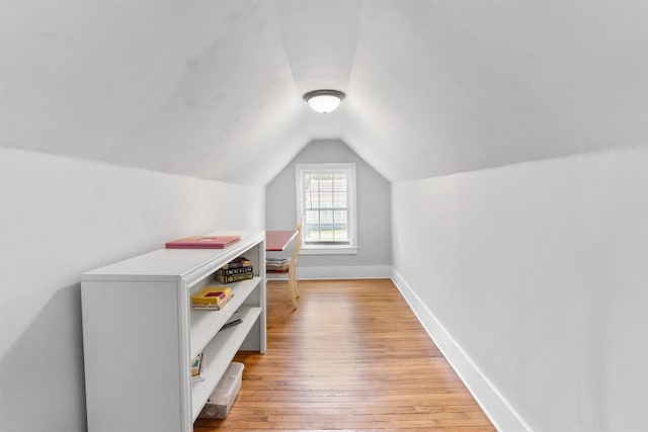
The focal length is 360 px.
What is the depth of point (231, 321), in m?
2.723
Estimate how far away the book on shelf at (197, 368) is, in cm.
193.7
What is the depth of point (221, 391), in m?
2.205
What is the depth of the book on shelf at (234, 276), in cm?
278.0
